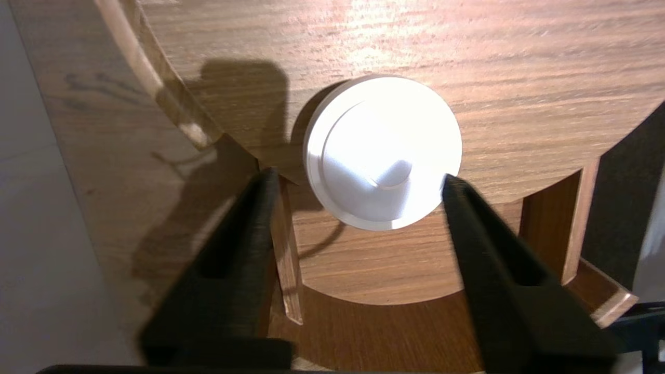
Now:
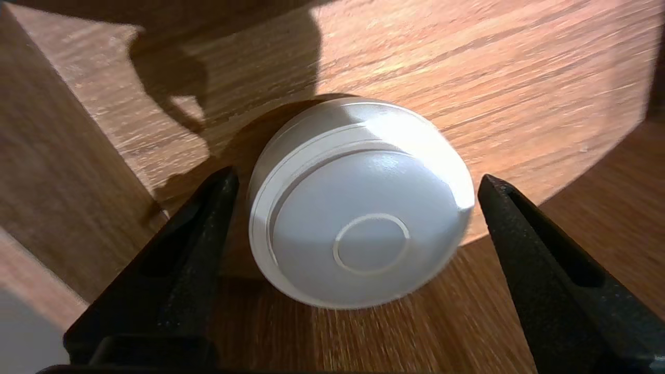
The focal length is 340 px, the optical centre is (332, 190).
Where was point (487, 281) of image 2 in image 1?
[440, 320]
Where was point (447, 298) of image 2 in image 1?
[420, 324]
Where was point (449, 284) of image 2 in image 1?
[422, 318]
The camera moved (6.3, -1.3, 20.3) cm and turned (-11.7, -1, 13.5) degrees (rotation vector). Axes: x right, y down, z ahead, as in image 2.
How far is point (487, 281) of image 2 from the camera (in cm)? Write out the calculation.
Same point in image 1: (440, 320)
Lens distortion: small
Corrected for the turn = (440, 320) rotated by (11.7, 1, -13.5) degrees = (460, 219)
Parallax in y = 219 - 281 = -62 px
Pixels from centre = 219 - 190 = 29 px
Depth = (focal length * move down - pixels from centre * move ahead) / parallax = (340 * (-1.3) - 29 * 20.3) / (-62) = (-442 - 588.7) / (-62) = -1030.7 / (-62) = 16.6 cm
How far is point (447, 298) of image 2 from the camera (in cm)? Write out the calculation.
Same point in image 1: (420, 324)
Lens distortion: small
Corrected for the turn = (420, 324) rotated by (11.7, 1, -13.5) degrees = (441, 227)
Parallax in y = 227 - 298 = -71 px
Pixels from centre = 227 - 190 = 37 px
Depth = (focal length * move down - pixels from centre * move ahead) / parallax = (340 * (-1.3) - 37 * 20.3) / (-71) = (-442 - 751.1) / (-71) = -1193.1 / (-71) = 16.8 cm
